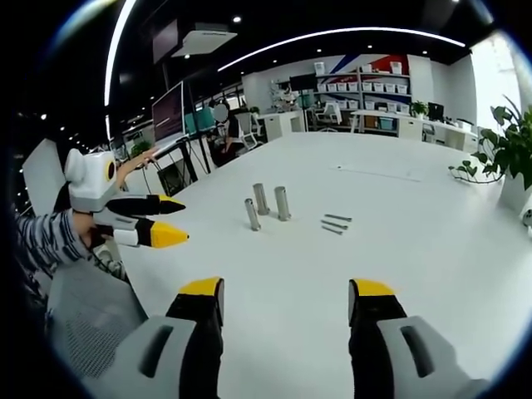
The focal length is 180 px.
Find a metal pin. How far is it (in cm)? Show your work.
Position in the image: (263, 209)
Endpoints: (256, 183), (264, 215)
Size in the image = sqrt((264 - 256)^2 + (215 - 183)^2) = 33 px
Actual size: about 6.8 cm
Distance from the camera = focal length * actual size / size in the image = 180 * 6.8 / 33 = 37.1 cm
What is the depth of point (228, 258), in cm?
27.2
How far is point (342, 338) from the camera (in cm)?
13.8
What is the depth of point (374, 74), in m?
3.330
